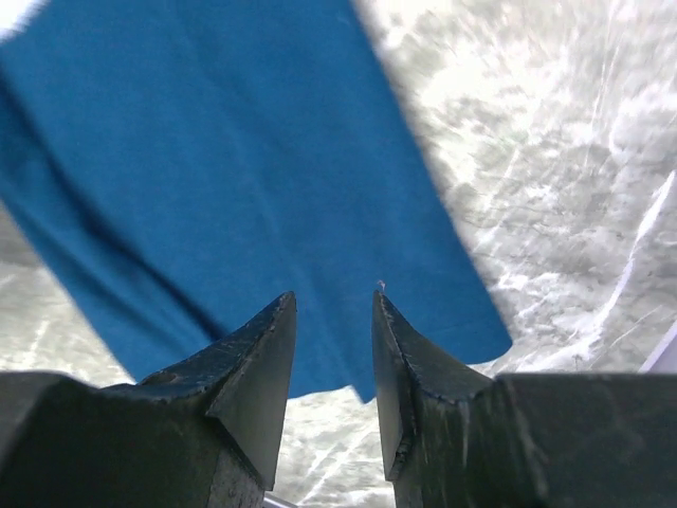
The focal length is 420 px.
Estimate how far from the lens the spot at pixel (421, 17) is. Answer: The depth is 18.0 centimetres.
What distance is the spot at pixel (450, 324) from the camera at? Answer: 23.1 centimetres.
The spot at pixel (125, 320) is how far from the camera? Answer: Depth: 28.0 centimetres.
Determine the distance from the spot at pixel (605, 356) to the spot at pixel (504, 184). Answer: ~11.0 centimetres
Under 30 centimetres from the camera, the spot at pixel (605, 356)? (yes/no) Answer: Yes.
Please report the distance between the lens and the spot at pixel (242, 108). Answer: I'd estimate 21.0 centimetres.
